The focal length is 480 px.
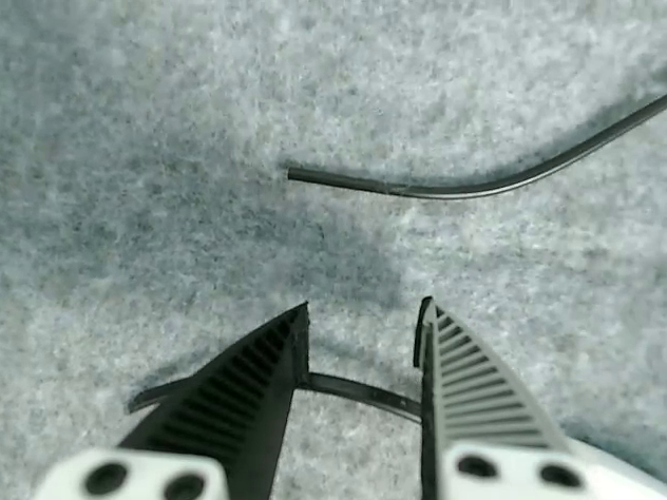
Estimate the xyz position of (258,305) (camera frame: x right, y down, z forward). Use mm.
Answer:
(-21, 16, 135)

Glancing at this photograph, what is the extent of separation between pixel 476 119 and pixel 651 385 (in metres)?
0.091

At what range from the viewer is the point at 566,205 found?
5.16 inches

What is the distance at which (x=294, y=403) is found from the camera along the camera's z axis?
5.39 inches

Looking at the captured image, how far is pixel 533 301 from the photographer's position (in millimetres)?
134

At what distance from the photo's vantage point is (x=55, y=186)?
0.431 feet

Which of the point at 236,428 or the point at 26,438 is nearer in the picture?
the point at 236,428

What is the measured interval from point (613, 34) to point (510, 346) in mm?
87

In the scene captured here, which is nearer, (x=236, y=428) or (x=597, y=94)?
(x=236, y=428)

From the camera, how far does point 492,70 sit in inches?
4.96

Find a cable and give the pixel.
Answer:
(354, 391)

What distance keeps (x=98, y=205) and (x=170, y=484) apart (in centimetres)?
8.8

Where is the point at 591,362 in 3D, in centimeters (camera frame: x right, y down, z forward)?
(7.3, 3.2, 13.5)

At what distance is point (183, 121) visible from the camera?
5.07 inches

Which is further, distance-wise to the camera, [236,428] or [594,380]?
[594,380]

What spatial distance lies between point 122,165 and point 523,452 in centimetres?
11.7

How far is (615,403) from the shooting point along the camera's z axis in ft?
0.450

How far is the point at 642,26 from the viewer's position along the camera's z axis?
124mm
